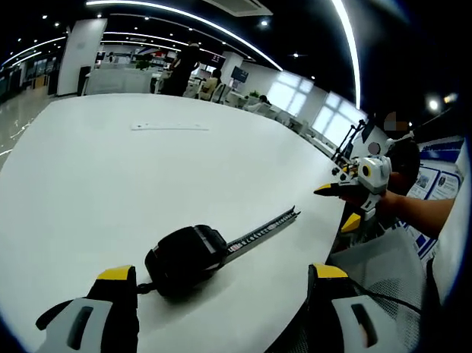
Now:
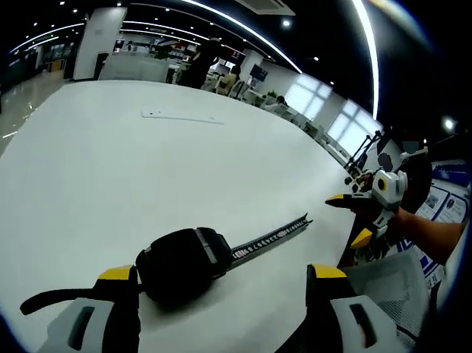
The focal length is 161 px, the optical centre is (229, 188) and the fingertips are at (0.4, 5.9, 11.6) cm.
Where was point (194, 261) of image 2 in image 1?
[196, 255]
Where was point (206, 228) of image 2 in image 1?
[202, 225]
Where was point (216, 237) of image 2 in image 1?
[212, 232]
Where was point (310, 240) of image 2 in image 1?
[300, 230]
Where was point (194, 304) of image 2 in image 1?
[195, 298]
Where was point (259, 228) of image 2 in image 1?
[250, 223]
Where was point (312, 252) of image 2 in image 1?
[303, 242]
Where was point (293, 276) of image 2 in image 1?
[285, 266]
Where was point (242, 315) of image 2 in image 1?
[240, 305]
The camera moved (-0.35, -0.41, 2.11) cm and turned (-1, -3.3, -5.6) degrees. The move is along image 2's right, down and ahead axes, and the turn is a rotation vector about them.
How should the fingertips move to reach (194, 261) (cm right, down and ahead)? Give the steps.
In image 1: (196, 255)
Lens distortion: too large to triangulate
Depth ≈ 10.5 cm
Right of the camera ≈ -2.5 cm
Down from the camera ≈ 5.2 cm
Offset = (right, down, depth) - fingertips = (-2.5, 5.2, 10.5) - (0.4, 5.9, 11.6) = (-2.9, -0.7, -1.1) cm
If I closed now, would that point be between the fingertips? maybe
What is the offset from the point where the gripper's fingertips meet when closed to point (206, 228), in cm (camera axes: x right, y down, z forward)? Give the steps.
In image 1: (202, 225)
Lens distortion: small
Without the rotation = (202, 225) rotated by (1, 3.3, 5.6) degrees = (208, 219)
Shift in y = 219 - 228 = -9 px, too small to triangulate
Depth ≈ 12.6 cm
Right of the camera = (x - centre x) · depth / focal length = (206 - 229) · 12.6 / 161 = -1.8 cm
Down from the camera = (y - centre y) · depth / focal length = (228 - 188) · 12.6 / 161 = 3.1 cm
Offset = (right, down, depth) - fingertips = (-1.8, 3.1, 12.6) - (0.4, 5.9, 11.6) = (-2.2, -2.8, 1.0) cm
If I closed now, would that point be between the fingertips? no
